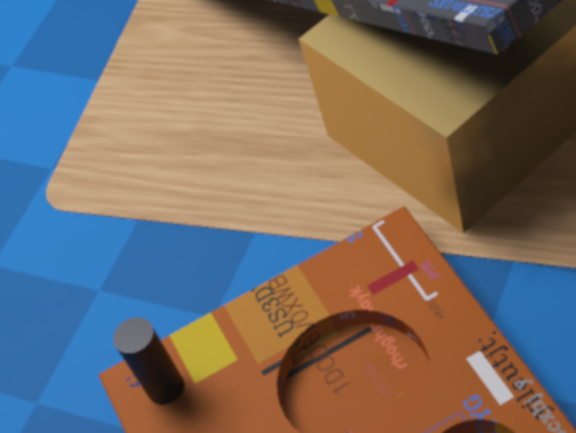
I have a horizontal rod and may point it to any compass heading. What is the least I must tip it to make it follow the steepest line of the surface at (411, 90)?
0 deg
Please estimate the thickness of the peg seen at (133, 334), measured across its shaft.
1.0 centimeters
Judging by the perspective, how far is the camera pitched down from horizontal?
51 deg
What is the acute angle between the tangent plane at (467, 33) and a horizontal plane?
90 deg
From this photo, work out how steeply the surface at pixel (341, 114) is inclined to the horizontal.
90 deg
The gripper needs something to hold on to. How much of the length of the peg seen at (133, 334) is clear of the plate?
2.7 centimeters
